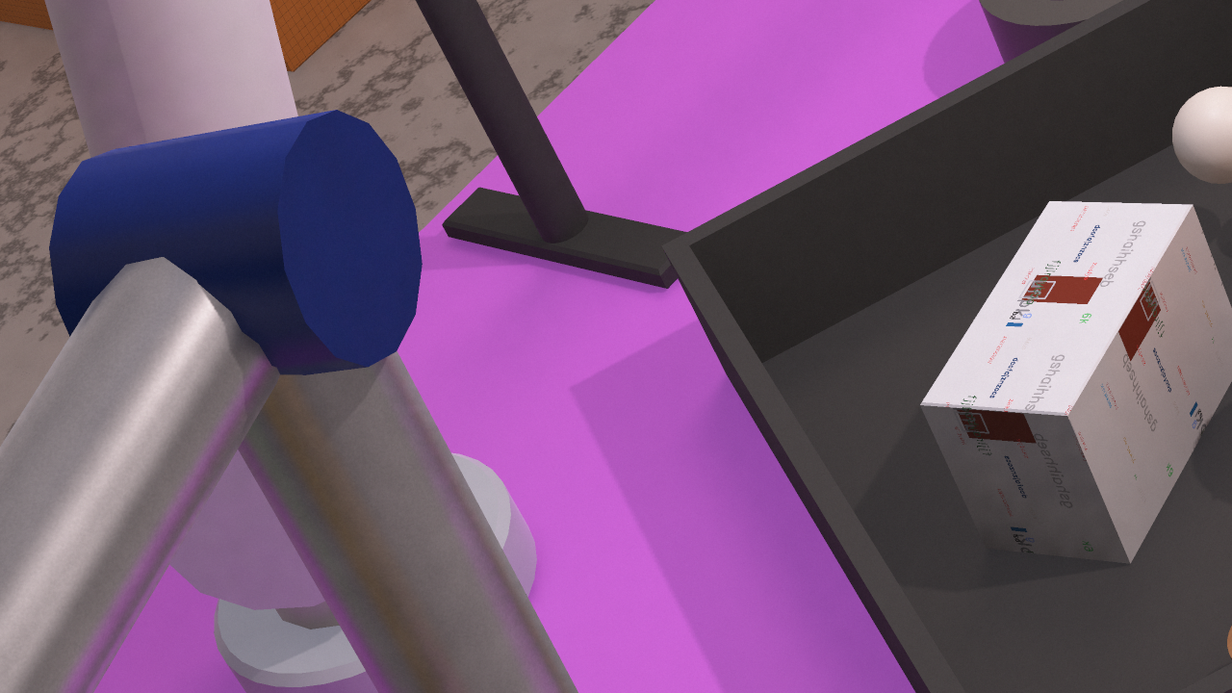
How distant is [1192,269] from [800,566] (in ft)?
0.649

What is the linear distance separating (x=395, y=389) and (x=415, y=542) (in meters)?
0.041

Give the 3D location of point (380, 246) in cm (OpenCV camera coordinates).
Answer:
(-5.8, -2.4, 75.4)

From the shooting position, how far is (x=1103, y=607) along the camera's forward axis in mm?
1153

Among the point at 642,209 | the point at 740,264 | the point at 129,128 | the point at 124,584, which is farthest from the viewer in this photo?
the point at 642,209

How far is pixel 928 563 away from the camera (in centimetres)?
121.2

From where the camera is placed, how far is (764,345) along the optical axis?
4.443 feet

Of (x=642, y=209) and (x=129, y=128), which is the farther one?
(x=642, y=209)

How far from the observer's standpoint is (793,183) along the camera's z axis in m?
1.323

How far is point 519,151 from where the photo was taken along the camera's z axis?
145.3 cm

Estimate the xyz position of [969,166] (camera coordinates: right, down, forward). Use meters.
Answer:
(0.153, -0.078, 1.337)

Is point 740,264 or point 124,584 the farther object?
point 740,264

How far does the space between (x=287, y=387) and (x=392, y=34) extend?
119.73 inches

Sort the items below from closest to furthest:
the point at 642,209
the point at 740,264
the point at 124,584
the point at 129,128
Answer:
the point at 124,584 → the point at 129,128 → the point at 740,264 → the point at 642,209

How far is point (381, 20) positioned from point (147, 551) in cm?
312.8

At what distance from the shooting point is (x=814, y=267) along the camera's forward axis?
1.341 metres

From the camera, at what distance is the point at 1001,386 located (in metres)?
1.149

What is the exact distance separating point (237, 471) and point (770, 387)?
0.697 feet

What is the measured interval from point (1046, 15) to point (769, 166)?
16.3cm

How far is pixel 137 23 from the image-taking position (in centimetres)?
112.0

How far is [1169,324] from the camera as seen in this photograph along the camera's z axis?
1179mm

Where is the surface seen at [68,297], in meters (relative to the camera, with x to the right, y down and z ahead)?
(-0.132, -0.012, 0.746)
